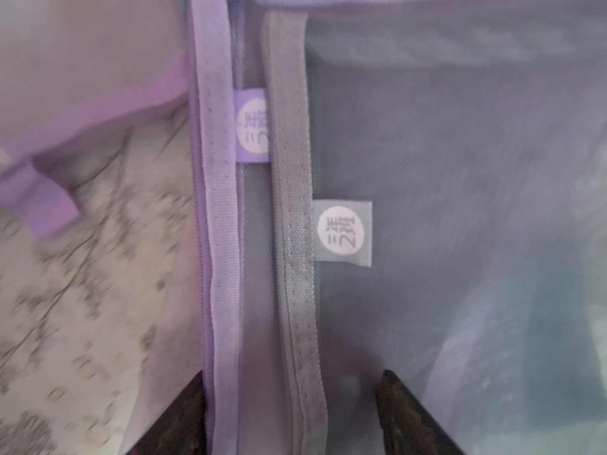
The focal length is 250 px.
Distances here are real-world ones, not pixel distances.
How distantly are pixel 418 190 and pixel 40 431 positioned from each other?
166 millimetres

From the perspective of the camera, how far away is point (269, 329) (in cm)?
8.8

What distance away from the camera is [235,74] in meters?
0.083

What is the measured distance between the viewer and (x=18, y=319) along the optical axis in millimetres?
92

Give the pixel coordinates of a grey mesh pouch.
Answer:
[455, 196]

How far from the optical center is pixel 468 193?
0.085m

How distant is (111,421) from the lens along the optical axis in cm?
9.5

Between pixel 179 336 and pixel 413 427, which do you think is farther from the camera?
pixel 179 336

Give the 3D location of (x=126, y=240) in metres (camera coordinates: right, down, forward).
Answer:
(-0.064, 0.005, 0.090)

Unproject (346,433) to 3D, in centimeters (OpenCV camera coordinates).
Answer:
(1.6, 7.0, 9.0)

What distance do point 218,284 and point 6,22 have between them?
10.7cm

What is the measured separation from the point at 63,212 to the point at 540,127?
0.164 metres

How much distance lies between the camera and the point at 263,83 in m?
0.083

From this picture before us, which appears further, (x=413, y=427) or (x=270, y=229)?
(x=270, y=229)

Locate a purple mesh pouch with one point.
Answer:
[215,236]

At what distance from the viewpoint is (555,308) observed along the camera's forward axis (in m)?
0.087

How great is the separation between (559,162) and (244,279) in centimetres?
11.0

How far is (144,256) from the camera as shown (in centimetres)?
9.1
